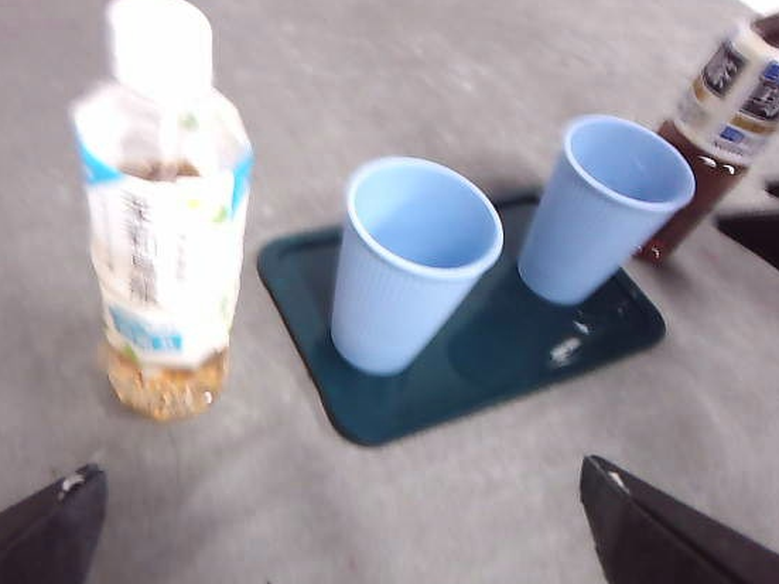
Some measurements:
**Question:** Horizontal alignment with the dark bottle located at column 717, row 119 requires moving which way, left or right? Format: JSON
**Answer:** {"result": "right"}

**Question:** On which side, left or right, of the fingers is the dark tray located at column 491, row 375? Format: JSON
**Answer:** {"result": "right"}

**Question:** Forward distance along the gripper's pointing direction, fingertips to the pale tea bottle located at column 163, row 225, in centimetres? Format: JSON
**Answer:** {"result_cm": 12.7}

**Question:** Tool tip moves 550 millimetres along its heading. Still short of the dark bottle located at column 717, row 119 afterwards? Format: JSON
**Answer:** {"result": false}

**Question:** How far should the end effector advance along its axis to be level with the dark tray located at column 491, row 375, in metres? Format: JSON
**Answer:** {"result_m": 0.273}

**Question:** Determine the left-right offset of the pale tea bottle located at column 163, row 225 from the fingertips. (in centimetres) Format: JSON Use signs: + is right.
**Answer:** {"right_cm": -6.7}

